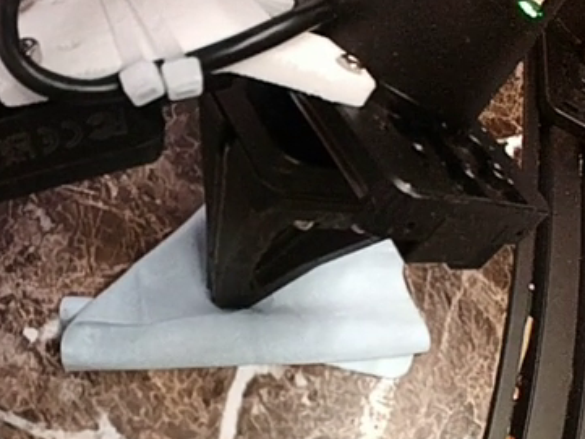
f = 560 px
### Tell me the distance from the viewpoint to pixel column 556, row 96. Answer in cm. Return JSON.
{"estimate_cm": 30.2}

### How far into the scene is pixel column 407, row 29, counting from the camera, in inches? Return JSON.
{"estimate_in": 4.5}

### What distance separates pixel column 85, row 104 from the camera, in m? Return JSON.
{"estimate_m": 0.091}

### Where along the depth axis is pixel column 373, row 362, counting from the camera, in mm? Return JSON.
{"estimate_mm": 206}

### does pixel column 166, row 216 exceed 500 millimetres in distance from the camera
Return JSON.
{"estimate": false}

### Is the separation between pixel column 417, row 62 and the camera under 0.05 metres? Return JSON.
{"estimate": false}

